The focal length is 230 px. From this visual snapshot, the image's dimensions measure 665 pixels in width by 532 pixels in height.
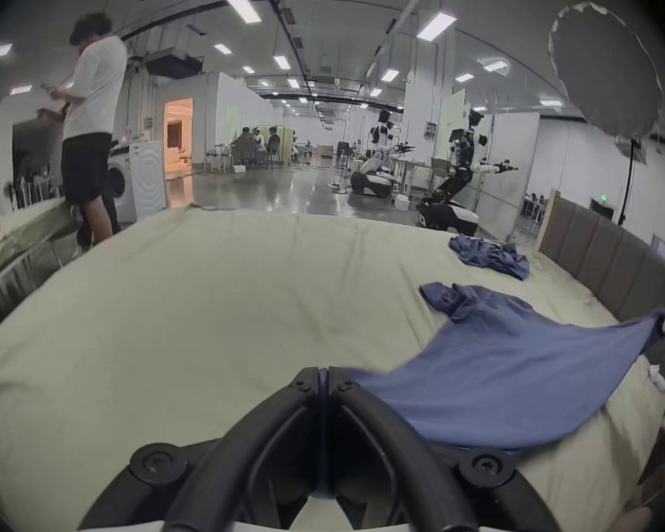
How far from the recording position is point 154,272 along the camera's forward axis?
411 millimetres

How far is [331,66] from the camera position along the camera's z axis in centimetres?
594.6

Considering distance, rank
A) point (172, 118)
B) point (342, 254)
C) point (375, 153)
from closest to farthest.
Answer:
point (342, 254) → point (375, 153) → point (172, 118)

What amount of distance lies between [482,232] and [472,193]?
786 mm

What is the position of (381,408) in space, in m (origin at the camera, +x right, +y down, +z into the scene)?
(0.018, 0.051, 0.072)

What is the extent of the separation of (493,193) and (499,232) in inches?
23.21

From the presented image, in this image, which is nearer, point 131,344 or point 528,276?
point 131,344

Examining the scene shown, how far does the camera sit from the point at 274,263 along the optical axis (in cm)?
51.1

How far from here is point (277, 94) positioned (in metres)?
6.024

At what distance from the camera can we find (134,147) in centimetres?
151.6

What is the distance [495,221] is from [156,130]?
863.4cm

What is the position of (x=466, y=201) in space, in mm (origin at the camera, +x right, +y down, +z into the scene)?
(2253, -1078, 3399)

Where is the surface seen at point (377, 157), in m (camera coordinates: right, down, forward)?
(0.800, -1.895, 3.747)

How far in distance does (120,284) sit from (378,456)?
54.6 centimetres

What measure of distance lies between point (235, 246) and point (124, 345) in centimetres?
37.5

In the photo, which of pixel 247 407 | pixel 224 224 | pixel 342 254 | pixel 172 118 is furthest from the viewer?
pixel 172 118

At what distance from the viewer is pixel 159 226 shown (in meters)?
0.647

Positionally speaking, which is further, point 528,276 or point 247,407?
point 528,276

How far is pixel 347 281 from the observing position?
47.8 centimetres

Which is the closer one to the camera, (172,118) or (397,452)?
(397,452)

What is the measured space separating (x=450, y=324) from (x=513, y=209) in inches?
115.19

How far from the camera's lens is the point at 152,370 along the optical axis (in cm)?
21.8

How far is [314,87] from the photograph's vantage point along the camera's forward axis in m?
6.252
